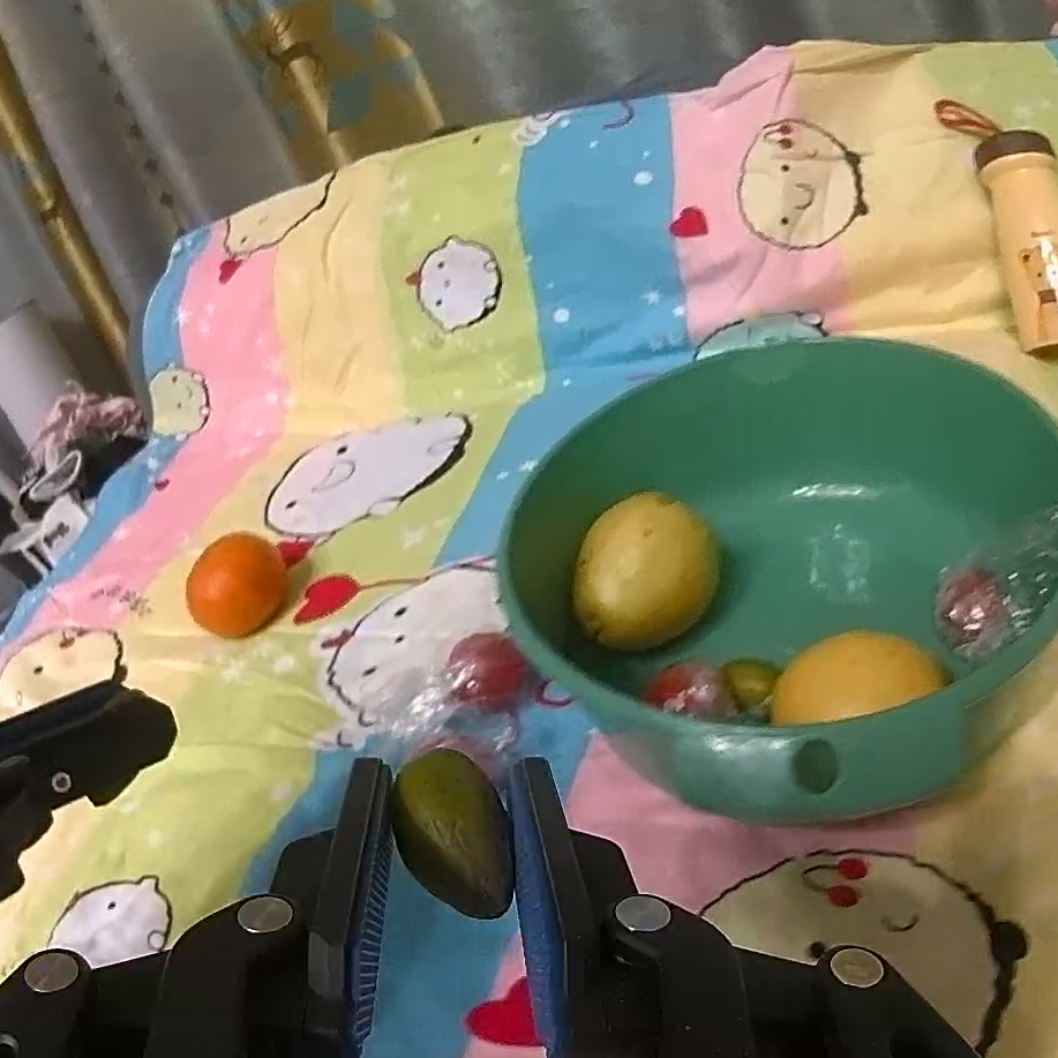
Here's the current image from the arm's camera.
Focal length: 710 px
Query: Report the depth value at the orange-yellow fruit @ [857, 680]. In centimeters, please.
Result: Roughly 17.6 centimeters
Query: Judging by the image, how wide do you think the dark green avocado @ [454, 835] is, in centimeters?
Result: Roughly 1.8 centimeters
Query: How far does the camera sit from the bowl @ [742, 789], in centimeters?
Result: Roughly 14.7 centimeters
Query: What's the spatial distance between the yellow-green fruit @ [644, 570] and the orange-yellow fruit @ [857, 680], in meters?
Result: Roughly 0.098 meters
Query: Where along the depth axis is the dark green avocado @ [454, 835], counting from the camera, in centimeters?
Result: Roughly 10.3 centimeters
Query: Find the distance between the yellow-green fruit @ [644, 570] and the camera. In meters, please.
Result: Roughly 0.258 meters
